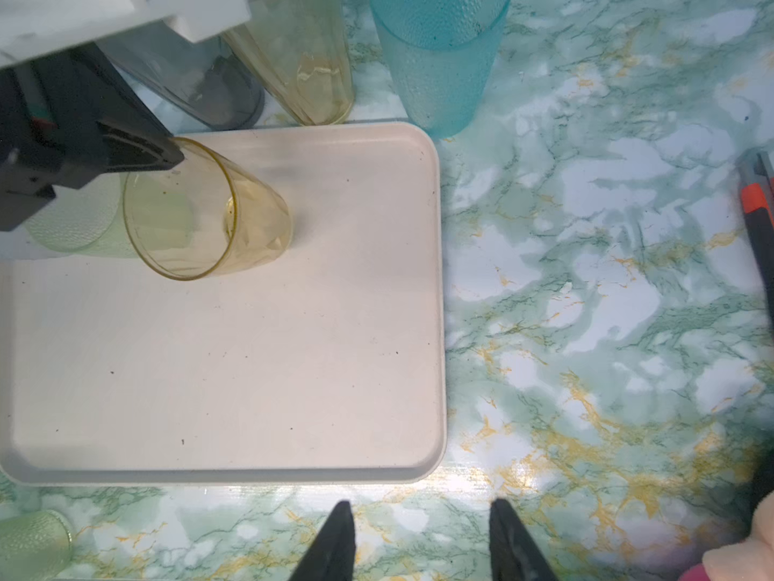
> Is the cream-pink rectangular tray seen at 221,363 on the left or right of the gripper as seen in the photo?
left
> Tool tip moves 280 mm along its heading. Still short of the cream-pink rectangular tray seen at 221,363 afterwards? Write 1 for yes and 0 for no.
0
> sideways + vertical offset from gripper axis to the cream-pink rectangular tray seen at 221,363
164 mm to the left and 85 mm down
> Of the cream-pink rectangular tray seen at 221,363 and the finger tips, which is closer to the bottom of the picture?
the finger tips
